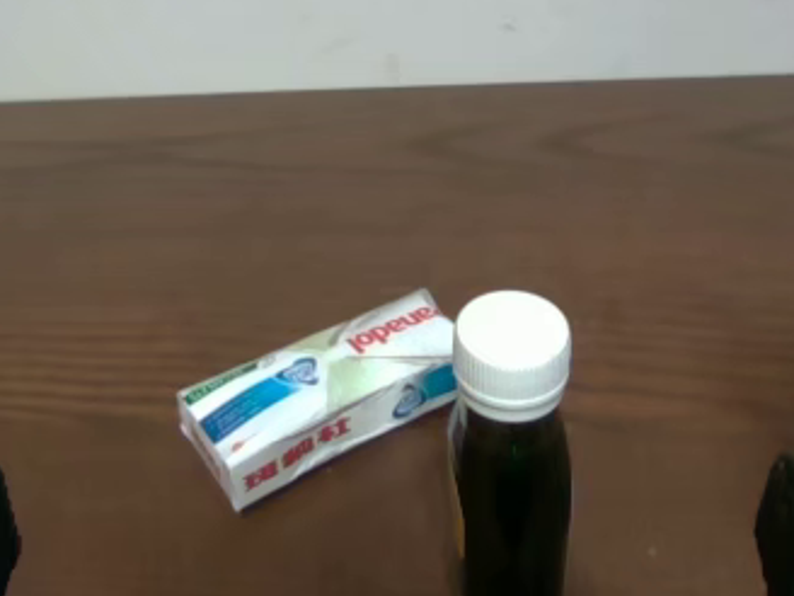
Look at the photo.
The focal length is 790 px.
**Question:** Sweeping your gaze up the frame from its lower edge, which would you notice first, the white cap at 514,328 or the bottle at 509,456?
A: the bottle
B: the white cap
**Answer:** A

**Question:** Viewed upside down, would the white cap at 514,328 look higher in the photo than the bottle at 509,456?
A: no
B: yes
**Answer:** A

